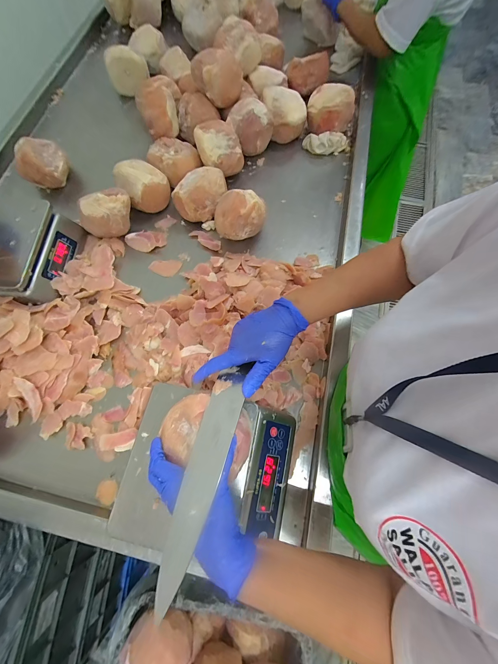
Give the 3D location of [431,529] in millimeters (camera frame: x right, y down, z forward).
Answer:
(137, 149, 195)

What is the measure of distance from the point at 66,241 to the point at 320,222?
644 mm

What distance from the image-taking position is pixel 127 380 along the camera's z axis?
0.560m

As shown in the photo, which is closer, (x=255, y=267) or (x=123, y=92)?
(x=255, y=267)

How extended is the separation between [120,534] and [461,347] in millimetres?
476

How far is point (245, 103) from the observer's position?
0.726m

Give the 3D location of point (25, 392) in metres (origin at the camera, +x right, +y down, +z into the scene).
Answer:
(-0.447, 0.122, 0.518)

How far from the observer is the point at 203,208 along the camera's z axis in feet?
2.184

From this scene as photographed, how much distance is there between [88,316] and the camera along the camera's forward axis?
0.606 m

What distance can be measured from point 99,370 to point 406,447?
0.579m

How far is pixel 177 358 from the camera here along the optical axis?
0.510 metres

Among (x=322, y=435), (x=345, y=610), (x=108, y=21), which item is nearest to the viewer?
(x=345, y=610)

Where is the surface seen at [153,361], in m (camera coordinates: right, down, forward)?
(-0.199, 0.061, 0.540)

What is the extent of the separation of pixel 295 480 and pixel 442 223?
463 mm

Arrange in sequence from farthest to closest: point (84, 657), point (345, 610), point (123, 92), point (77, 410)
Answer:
point (123, 92) > point (84, 657) > point (77, 410) > point (345, 610)

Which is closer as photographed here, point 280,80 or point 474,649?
point 474,649

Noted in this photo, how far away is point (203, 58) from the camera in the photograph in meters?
0.695

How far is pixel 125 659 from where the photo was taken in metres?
0.438

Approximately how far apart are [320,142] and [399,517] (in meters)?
0.894

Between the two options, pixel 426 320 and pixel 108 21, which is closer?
pixel 426 320

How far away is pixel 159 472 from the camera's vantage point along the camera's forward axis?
0.321m

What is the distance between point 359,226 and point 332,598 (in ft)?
2.147

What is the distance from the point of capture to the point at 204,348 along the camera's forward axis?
0.538 metres
